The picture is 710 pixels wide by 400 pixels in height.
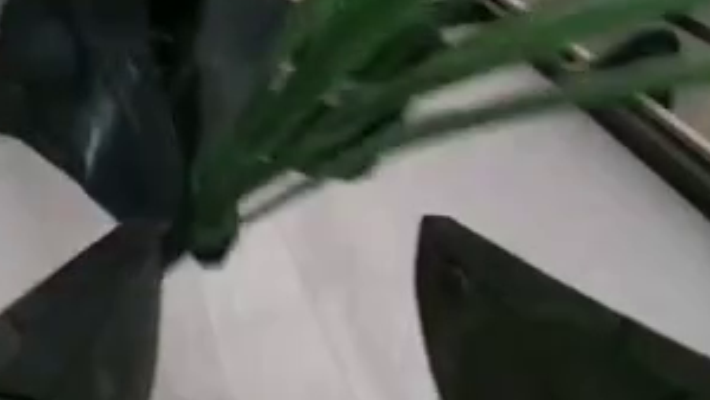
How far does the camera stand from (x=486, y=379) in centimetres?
8.8

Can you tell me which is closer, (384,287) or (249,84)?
(249,84)

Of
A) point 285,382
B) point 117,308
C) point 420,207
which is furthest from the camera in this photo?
point 420,207

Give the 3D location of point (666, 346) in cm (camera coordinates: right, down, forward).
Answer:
(2.7, 1.3, 7.6)

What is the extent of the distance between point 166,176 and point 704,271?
31.2 centimetres

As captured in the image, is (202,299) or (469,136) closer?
(202,299)

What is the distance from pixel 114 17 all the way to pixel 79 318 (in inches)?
4.93

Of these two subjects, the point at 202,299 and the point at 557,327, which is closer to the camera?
the point at 557,327

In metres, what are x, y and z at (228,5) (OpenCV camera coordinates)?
(-0.032, -0.050, 0.191)

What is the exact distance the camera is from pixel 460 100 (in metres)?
0.535

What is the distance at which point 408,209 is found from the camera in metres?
0.446

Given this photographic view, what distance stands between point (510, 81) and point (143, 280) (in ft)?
1.608

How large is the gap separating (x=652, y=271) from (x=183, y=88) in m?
0.295

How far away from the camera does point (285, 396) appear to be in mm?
347

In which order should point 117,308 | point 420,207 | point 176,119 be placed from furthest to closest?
point 420,207 → point 176,119 → point 117,308

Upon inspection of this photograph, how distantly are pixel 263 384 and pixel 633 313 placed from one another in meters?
0.170

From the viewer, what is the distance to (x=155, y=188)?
0.519 feet

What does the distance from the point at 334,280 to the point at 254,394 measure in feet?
0.260

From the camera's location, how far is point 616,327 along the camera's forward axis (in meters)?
0.079

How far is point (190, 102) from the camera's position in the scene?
0.539 feet

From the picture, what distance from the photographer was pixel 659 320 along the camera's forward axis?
0.374m

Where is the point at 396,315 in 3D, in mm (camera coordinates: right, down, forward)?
(18, 55, 383)

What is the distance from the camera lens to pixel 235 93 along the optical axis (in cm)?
16.7
